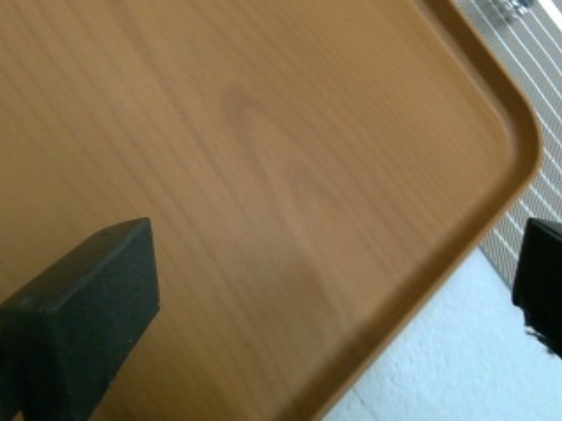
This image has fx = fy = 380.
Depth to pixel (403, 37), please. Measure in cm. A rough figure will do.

Its depth is about 19 cm.

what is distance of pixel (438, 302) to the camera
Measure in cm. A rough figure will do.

The camera is 16 cm from pixel (438, 302).

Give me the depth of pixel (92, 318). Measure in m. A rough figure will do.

Maybe 0.07 m.

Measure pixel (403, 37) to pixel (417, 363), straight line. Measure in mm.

Close to 153 mm.

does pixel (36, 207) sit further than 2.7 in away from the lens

yes

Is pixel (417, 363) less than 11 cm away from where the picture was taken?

no

